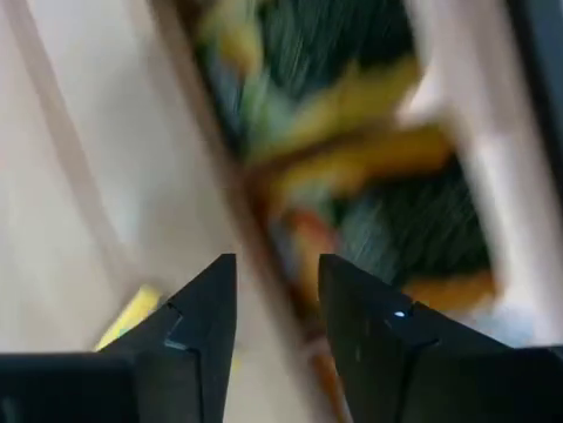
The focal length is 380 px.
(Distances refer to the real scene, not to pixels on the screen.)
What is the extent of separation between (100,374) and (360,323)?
0.058 meters

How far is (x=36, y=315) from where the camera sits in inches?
7.39

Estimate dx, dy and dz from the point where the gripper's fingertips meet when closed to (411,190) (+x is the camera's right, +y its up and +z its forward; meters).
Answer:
(0.042, 0.025, 0.023)

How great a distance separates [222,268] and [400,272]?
0.072 m

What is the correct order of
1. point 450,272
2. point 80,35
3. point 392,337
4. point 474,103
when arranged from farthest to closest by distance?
point 474,103 > point 80,35 > point 450,272 > point 392,337

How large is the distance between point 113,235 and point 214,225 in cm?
5.2

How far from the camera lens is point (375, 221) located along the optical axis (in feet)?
0.450

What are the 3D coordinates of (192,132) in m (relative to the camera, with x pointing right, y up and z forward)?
(-0.046, 0.041, 0.194)

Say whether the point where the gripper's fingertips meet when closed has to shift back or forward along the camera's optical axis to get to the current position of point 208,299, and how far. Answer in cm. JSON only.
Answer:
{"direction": "back", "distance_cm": 3.5}

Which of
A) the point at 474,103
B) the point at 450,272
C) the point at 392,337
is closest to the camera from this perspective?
the point at 392,337

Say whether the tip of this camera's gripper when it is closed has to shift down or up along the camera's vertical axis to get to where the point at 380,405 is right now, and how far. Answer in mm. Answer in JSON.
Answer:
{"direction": "down", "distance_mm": 18}

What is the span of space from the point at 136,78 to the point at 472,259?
170 millimetres

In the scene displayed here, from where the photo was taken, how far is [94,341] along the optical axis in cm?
19.3

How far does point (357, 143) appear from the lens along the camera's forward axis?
0.137 m

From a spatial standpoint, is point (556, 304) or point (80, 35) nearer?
point (80, 35)

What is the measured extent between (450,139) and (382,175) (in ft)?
0.078

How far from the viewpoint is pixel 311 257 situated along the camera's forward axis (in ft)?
0.518

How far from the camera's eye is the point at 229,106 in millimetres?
161

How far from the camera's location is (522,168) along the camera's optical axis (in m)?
0.219

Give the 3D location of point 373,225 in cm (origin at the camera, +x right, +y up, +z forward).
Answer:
(3.2, -0.5, 13.8)

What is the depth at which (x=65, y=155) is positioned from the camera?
18.5cm

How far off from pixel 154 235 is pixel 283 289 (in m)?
0.074

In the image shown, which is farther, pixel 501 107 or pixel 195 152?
pixel 501 107

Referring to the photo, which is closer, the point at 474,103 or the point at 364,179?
the point at 364,179

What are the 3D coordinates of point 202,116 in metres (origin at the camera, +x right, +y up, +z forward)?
(-0.041, 0.049, 0.194)

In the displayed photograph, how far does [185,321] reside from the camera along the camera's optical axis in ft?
0.217

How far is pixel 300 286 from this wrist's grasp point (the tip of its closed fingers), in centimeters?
6.3
